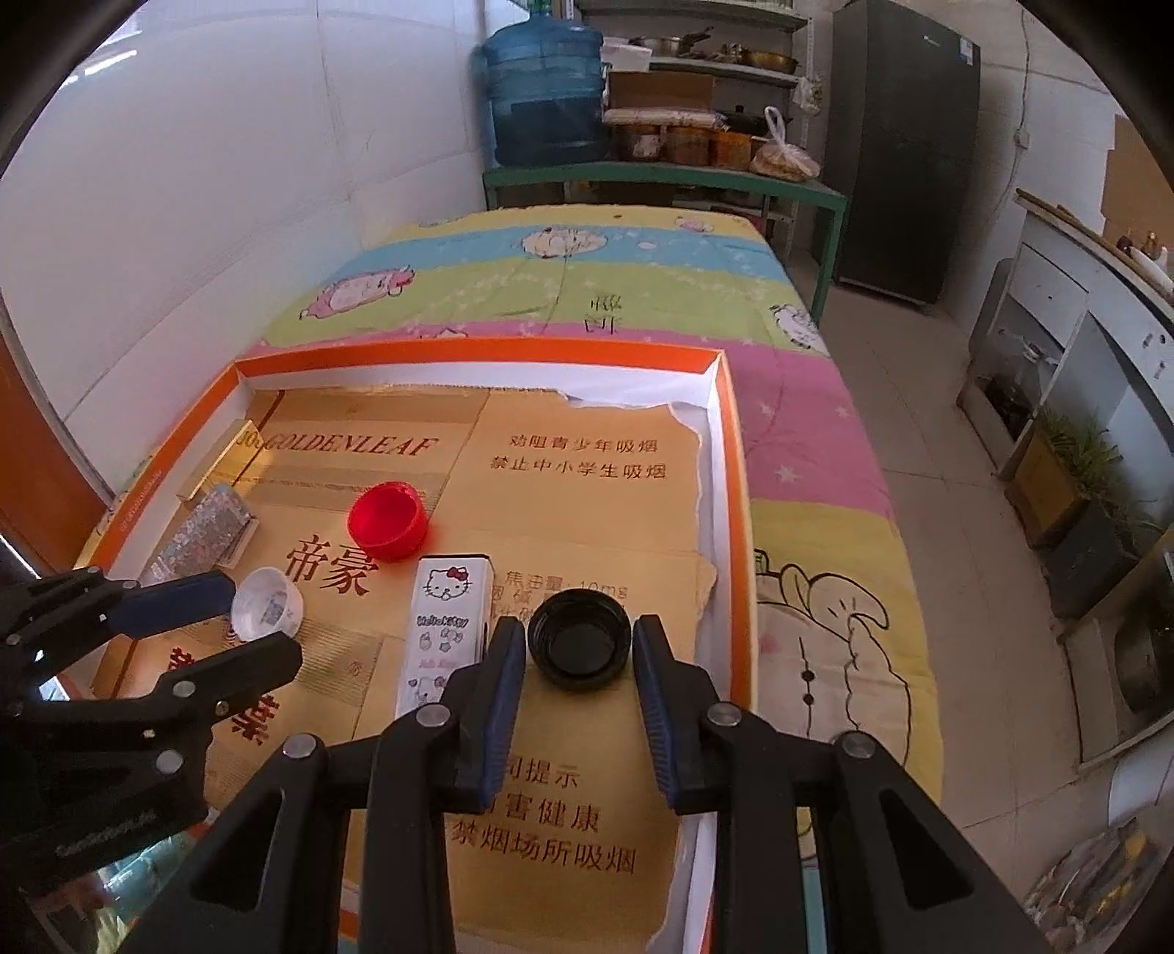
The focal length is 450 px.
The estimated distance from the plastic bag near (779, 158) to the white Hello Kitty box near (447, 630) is 1.09 m.
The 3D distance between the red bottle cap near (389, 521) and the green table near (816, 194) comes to 1.04 m.
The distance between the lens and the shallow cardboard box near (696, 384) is 0.19 m.
